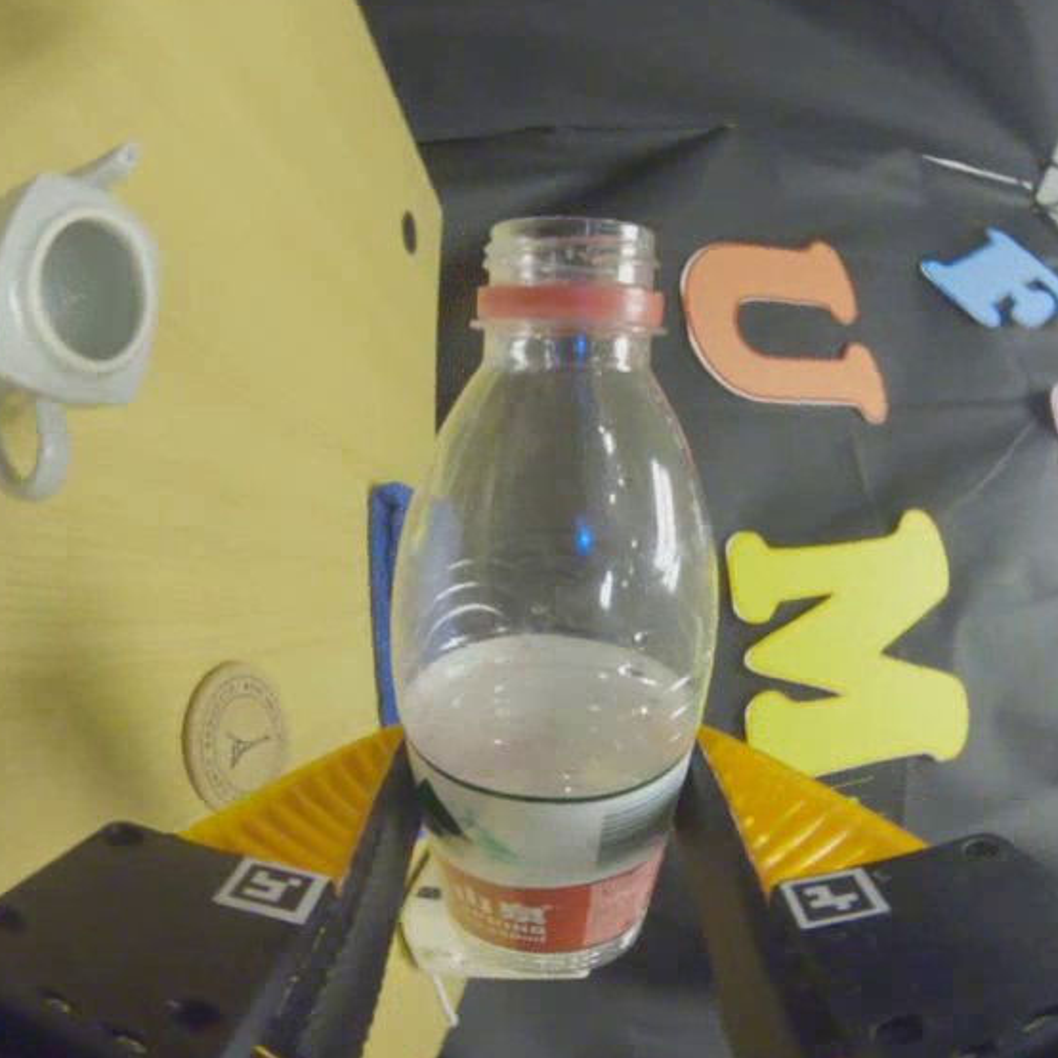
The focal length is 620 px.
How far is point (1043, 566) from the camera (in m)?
0.69
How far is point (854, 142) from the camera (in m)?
1.02
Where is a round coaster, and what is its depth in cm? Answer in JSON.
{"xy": [237, 757], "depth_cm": 27.5}
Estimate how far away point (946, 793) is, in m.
0.54
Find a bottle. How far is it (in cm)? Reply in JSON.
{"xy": [560, 560], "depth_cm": 9.4}
